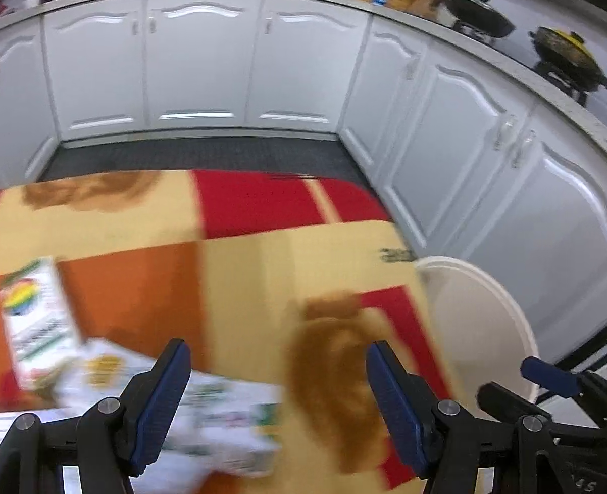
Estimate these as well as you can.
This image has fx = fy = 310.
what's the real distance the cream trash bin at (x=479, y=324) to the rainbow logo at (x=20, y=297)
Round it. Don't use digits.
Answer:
Fifty-nine centimetres.
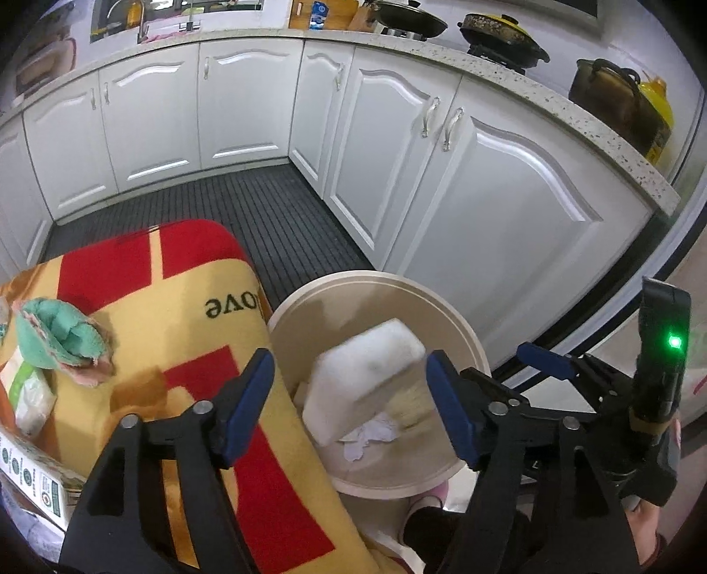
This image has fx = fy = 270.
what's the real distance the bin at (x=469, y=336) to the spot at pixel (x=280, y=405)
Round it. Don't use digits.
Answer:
Twenty-five centimetres.
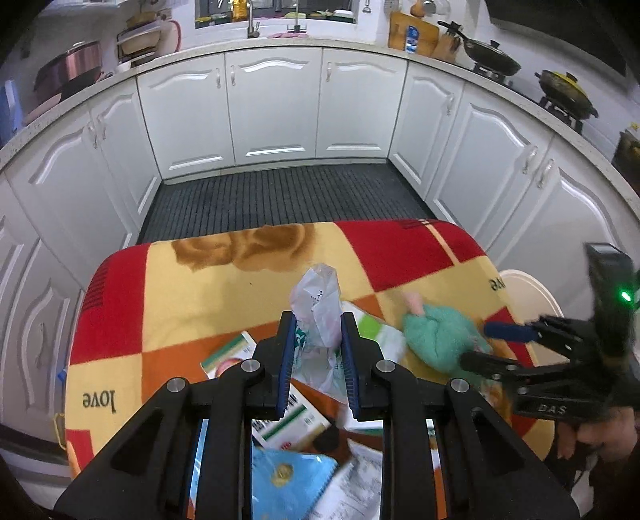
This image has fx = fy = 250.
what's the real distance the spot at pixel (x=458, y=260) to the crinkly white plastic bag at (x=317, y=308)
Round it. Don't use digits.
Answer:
Twenty-six centimetres.
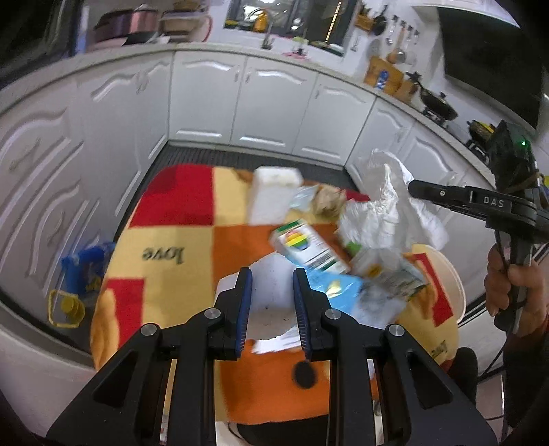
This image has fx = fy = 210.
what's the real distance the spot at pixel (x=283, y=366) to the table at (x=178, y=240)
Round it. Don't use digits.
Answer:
Twenty centimetres.
